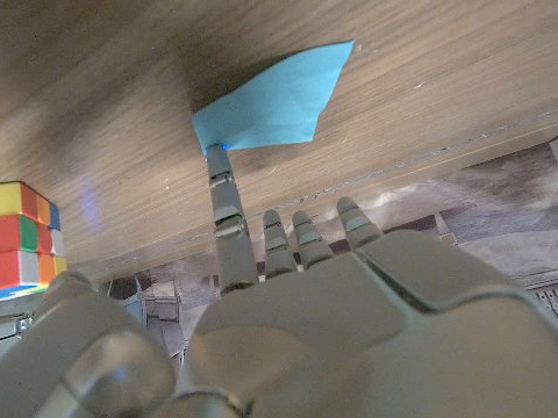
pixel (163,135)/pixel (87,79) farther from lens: pixel (163,135)
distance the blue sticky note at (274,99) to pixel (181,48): 5.3 cm
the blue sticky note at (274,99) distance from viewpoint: 13.0 cm
